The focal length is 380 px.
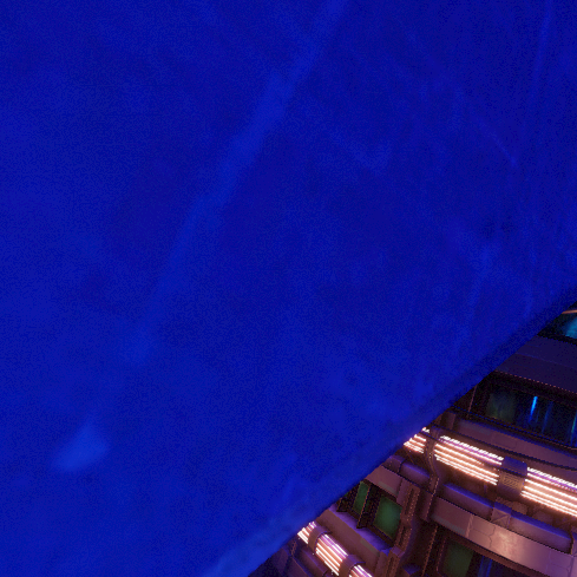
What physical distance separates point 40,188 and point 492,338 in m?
0.94

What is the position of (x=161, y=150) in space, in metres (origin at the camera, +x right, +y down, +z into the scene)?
(-0.17, -0.18, 0.54)

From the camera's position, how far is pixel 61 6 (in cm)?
49

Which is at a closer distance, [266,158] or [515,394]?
[266,158]

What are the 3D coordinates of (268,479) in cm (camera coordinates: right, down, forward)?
(-3, 32, 60)

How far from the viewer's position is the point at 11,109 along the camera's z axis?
46 centimetres

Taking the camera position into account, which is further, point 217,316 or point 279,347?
point 279,347

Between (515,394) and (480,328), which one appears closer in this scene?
(480,328)

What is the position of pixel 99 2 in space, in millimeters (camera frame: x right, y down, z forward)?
(-224, -341, 508)

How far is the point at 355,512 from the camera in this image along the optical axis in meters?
13.2

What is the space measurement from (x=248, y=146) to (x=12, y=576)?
0.63 m

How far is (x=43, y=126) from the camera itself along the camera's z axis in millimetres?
476

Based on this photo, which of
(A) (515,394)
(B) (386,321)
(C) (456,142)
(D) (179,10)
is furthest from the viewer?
(A) (515,394)

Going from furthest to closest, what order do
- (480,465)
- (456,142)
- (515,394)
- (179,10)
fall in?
(515,394)
(480,465)
(456,142)
(179,10)

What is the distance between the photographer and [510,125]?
939 mm

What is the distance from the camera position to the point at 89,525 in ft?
1.58

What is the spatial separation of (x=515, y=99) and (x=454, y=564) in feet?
42.7

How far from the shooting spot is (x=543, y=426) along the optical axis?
33.0ft

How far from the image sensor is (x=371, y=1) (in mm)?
718

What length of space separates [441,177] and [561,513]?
1201 centimetres

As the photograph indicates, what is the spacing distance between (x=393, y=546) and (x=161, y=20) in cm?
1331

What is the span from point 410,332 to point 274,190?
0.40 metres

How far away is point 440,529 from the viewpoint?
33.7 feet
